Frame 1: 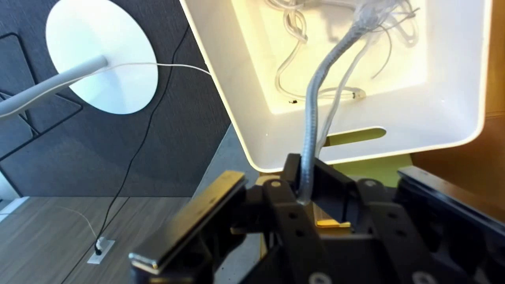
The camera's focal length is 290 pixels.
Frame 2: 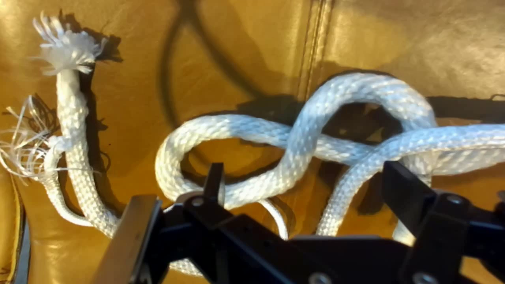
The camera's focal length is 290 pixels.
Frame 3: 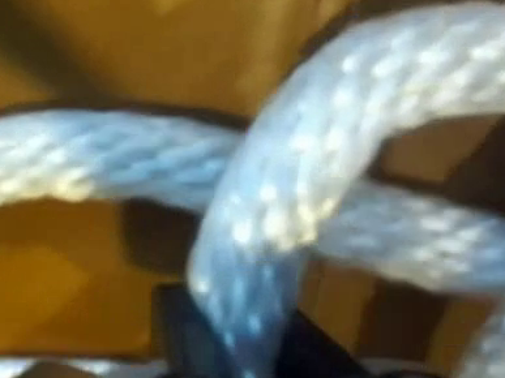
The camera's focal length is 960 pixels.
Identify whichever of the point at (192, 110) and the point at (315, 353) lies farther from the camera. point at (192, 110)
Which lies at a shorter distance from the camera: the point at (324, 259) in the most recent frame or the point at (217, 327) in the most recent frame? point at (217, 327) in the most recent frame
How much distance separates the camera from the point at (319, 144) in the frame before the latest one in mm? 184
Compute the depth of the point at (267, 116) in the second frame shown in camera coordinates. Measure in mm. 190
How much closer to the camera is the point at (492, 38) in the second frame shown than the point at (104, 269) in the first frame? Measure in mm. 1286
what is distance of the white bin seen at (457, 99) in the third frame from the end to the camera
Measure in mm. 367
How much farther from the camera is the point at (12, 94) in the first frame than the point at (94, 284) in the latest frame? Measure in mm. 1452
